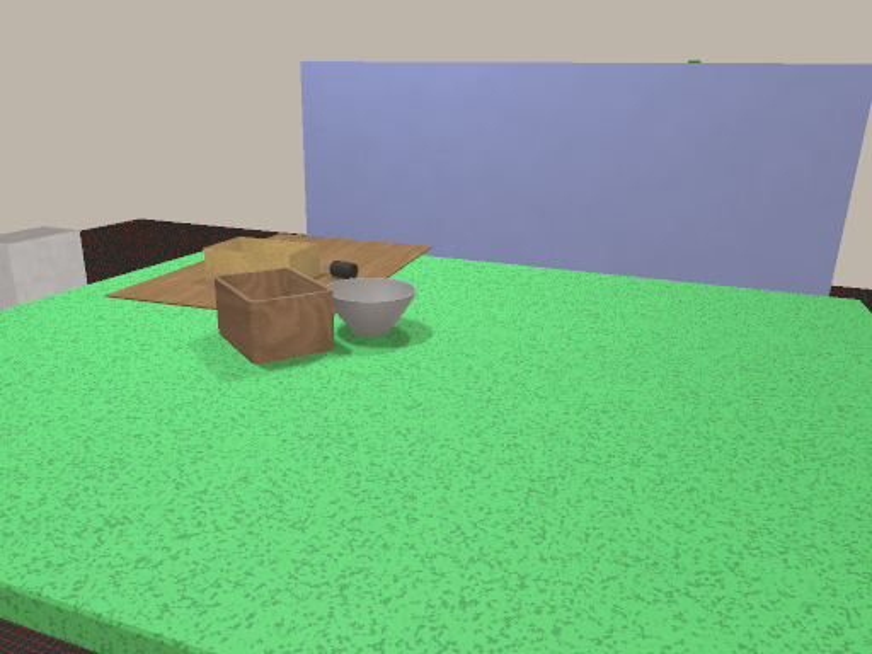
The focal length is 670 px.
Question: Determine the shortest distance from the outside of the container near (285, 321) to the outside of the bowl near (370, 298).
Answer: 0.8 cm.

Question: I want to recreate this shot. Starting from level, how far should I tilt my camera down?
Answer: 19°.

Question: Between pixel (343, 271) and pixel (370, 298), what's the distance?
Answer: 19.4 cm.

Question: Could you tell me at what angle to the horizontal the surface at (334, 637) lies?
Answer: 0°.

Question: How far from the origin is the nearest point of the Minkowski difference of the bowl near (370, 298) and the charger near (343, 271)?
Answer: 17.6 cm.

